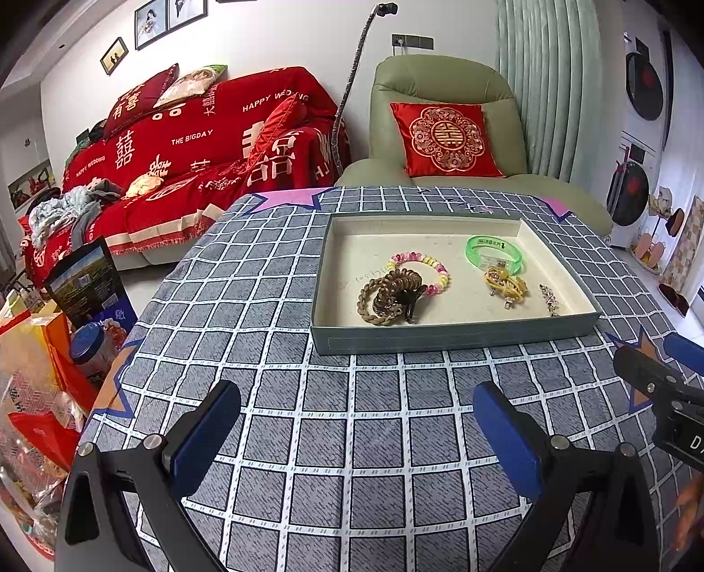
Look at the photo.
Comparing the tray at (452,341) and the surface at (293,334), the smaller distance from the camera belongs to the tray at (452,341).
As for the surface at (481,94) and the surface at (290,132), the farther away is the surface at (481,94).
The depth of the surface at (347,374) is 21.3cm.
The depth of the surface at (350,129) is 145.2cm.
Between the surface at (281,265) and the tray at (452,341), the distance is 22.3cm.
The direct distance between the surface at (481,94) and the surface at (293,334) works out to 140.7cm.
